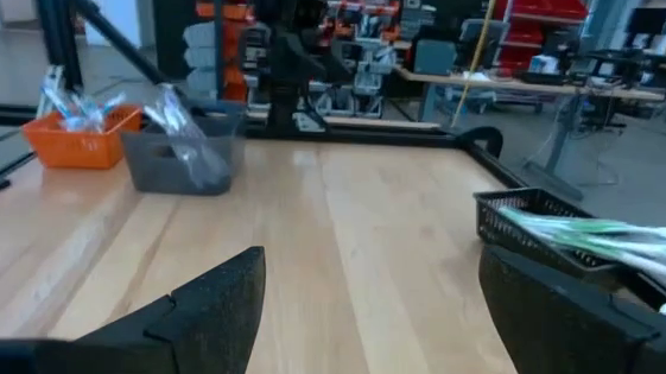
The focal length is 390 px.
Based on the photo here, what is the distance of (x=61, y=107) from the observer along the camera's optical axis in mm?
585

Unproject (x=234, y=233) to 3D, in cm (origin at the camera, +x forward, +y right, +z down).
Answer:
(42.3, -10.9, 5.1)

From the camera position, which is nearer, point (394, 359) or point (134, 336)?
point (134, 336)

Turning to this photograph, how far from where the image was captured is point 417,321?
0.33 m

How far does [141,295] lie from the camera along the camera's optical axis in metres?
0.32

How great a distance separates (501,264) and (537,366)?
24mm

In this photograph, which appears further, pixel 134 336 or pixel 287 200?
pixel 287 200

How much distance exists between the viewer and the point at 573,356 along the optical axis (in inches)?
2.70

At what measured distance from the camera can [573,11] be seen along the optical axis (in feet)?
15.01

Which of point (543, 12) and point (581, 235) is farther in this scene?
point (543, 12)

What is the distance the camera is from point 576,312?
68 millimetres

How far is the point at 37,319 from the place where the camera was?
287 mm

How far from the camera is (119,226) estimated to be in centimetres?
41.6

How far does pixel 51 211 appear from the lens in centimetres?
42.9

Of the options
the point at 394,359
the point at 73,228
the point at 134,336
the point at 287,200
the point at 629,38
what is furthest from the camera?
the point at 629,38

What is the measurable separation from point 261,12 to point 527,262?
21.19 inches

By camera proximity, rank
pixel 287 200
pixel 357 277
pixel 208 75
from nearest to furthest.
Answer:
1. pixel 357 277
2. pixel 287 200
3. pixel 208 75

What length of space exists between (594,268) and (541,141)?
4274mm

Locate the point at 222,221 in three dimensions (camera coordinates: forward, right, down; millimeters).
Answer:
(445, -128, 40)

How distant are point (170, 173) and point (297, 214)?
16.8 cm

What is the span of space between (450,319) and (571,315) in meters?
0.28

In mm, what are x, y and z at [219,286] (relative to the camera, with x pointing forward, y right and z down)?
(76, -23, 20)

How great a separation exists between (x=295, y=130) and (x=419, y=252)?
395mm
